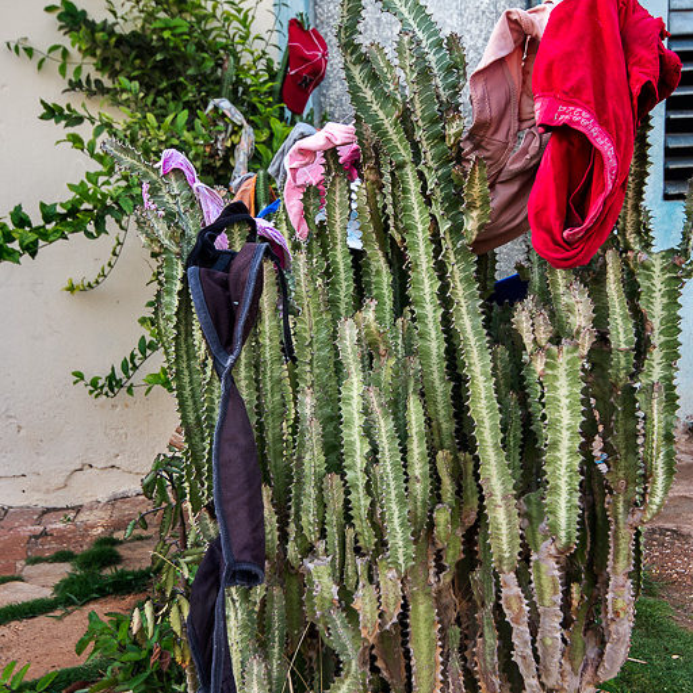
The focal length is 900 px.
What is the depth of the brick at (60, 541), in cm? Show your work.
Opposite edges: (25, 548), (96, 536)
Physical size ~ 38.1 cm
Size in pixels = sqrt((96 - 25)**2 + (548 - 536)**2) = 72 px
Depth = focal length * physical size / size in pixels = 900 * 38.1 / 72 = 476.2 cm
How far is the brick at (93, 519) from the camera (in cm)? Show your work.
Opposite edges: (74, 520), (113, 520)
Physical size ~ 21.7 cm
Size in pixels = 113 - 74 = 39 px
Depth = focal length * physical size / size in pixels = 900 * 21.7 / 39 = 500.8 cm
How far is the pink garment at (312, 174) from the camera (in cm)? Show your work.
Opposite edges: (352, 125), (289, 220)
Physical size ~ 25.8 cm
Size in pixels = sqrt((352 - 289)**2 + (220 - 125)**2) = 114 px
Depth = focal length * physical size / size in pixels = 900 * 25.8 / 114 = 203.7 cm
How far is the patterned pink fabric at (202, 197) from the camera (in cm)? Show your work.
Opposite edges: (161, 155), (228, 243)
Physical size ~ 25.5 cm
Size in pixels = sqrt((228 - 161)**2 + (243 - 155)**2) = 111 px
Depth = focal length * physical size / size in pixels = 900 * 25.5 / 111 = 206.8 cm
